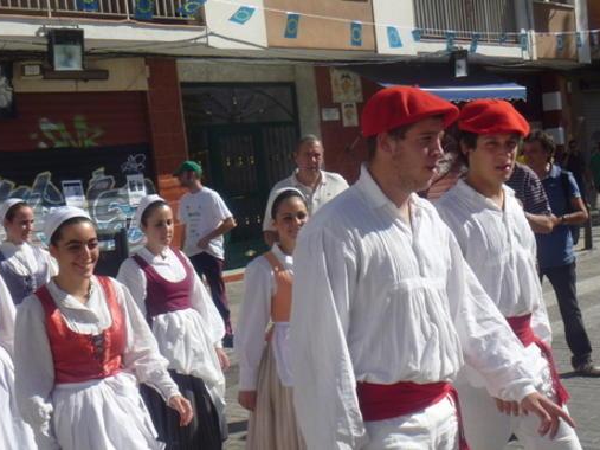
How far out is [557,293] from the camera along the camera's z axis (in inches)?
283

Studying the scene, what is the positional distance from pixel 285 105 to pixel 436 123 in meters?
13.8

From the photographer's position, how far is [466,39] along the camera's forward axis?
749 inches

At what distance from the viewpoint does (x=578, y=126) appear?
23.8 metres

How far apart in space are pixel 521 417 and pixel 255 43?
11.3 m

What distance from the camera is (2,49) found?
12230 millimetres

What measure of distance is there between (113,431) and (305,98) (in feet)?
43.4

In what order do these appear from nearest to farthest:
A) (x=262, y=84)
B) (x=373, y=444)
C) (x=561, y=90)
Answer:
(x=373, y=444)
(x=262, y=84)
(x=561, y=90)

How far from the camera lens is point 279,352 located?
4618mm

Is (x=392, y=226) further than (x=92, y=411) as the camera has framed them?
No

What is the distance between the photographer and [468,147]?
410cm

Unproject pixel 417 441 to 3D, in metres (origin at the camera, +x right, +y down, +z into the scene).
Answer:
(0.35, 0.65, 2.82)

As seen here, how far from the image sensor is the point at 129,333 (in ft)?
14.0

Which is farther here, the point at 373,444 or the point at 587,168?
the point at 587,168

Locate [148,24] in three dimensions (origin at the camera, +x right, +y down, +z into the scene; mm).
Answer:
(-2067, -2739, 12931)

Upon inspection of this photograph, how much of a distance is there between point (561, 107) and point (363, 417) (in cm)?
2138

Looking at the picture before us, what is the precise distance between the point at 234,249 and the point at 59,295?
38.2 ft

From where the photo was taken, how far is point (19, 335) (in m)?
3.96

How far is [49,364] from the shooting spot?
12.9ft

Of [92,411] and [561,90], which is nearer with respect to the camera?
[92,411]

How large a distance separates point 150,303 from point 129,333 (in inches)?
44.7

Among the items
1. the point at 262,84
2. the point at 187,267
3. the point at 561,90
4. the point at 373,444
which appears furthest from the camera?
the point at 561,90

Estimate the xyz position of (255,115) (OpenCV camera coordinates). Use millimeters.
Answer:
(-767, -1871, 16138)
